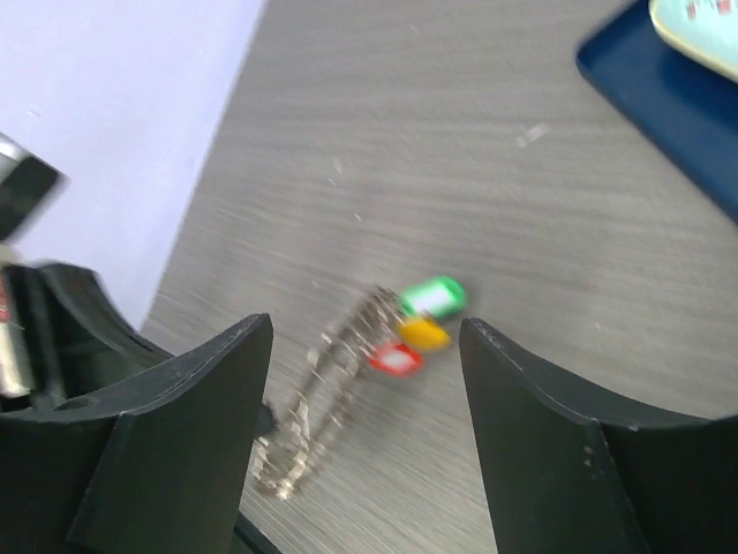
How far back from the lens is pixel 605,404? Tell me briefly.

8 cm, roughly.

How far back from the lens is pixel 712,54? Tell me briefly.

25 cm, roughly.

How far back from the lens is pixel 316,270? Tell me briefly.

42 cm, roughly.

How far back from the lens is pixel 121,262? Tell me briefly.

60 cm, roughly.

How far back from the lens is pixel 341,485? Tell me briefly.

35 cm, roughly.

